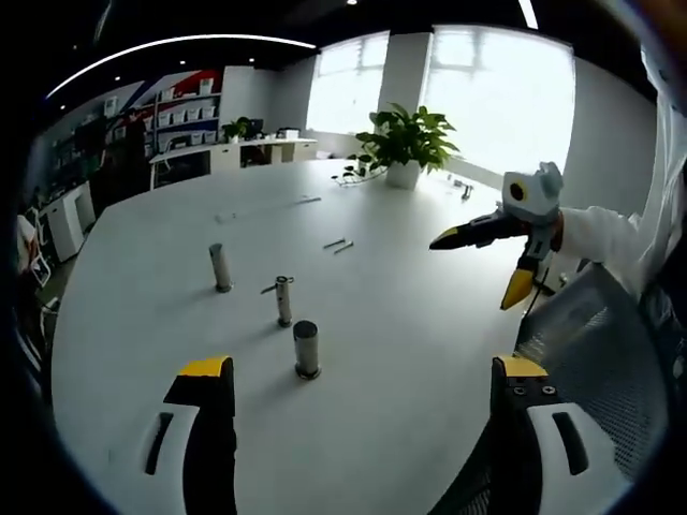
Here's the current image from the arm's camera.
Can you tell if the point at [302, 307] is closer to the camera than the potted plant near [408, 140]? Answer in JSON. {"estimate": true}
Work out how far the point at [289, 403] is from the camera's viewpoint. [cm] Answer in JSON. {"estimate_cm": 16.7}
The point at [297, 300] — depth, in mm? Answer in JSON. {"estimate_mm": 281}
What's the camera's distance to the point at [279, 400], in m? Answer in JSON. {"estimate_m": 0.167}
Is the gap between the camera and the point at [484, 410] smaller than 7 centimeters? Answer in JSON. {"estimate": false}
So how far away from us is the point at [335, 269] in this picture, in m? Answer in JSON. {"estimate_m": 0.348}
